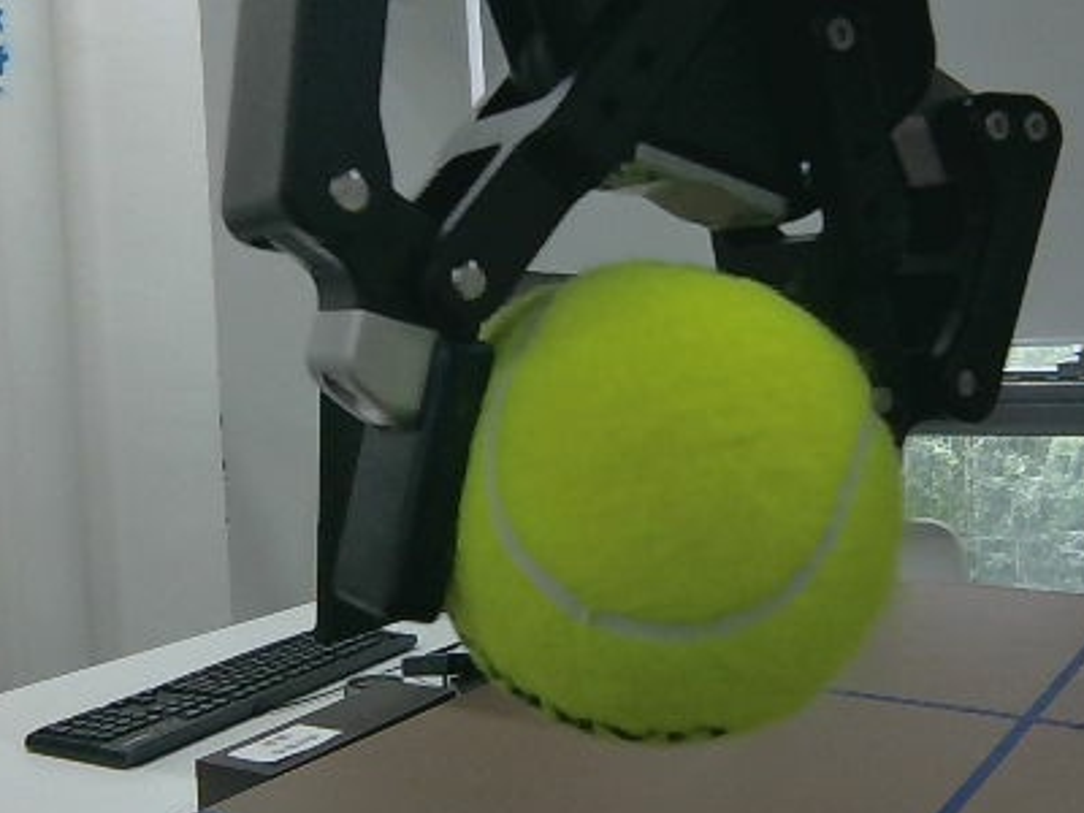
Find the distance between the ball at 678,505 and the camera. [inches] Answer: 8.3 inches
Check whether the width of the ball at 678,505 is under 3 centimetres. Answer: no
